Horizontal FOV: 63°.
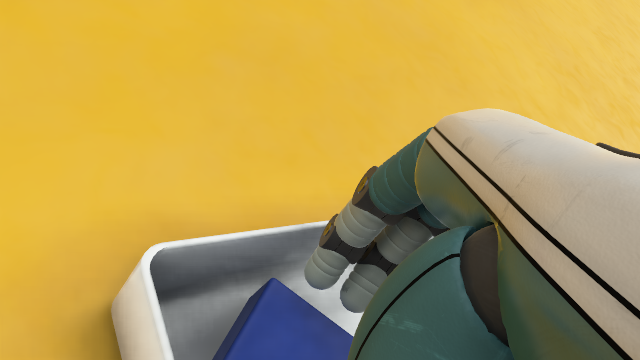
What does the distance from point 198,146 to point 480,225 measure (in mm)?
202

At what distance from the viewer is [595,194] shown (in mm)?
71

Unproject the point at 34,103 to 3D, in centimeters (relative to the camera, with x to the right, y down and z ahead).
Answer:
(-13.0, -3.5, 23.6)

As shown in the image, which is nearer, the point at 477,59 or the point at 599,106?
the point at 477,59

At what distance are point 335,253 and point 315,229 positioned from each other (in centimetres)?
3.4

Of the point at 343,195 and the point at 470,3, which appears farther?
the point at 470,3

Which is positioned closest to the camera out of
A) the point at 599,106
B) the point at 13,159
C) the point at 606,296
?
the point at 606,296

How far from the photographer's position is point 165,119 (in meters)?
0.27

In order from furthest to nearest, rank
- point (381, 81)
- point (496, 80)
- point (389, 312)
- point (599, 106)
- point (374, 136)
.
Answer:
point (599, 106) → point (496, 80) → point (381, 81) → point (374, 136) → point (389, 312)

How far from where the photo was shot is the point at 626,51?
0.89 metres

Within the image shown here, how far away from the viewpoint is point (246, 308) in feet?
0.72

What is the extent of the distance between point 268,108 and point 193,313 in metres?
0.14

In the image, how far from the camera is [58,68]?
0.25m

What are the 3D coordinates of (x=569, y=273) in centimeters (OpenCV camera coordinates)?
(3.2, 1.2, 6.6)

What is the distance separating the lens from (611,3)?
3.454 feet

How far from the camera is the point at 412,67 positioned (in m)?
0.45

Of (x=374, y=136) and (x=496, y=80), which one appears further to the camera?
(x=496, y=80)

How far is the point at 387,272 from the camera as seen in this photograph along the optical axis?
7.89 inches

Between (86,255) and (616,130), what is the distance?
635mm

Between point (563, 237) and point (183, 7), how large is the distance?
30.9cm

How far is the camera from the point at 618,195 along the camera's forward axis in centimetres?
6.8

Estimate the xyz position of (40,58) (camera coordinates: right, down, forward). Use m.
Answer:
(-0.135, -0.059, 0.251)

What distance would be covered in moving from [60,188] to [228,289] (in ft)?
0.27
